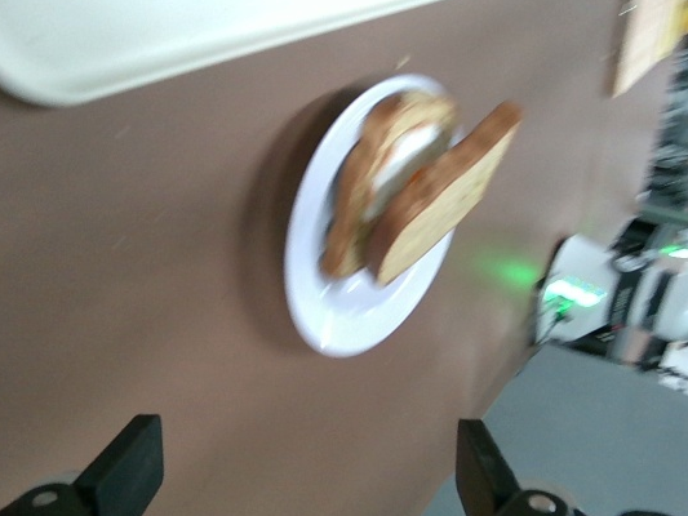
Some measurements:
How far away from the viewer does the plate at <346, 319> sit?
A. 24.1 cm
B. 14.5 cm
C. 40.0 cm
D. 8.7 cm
C
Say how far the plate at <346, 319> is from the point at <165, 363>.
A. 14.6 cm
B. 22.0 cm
A
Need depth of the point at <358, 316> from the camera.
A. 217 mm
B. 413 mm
B
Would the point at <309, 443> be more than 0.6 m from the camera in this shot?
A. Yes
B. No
B
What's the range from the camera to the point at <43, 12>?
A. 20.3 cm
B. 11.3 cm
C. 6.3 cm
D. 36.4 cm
A
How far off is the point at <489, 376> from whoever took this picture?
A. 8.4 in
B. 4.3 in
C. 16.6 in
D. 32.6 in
D
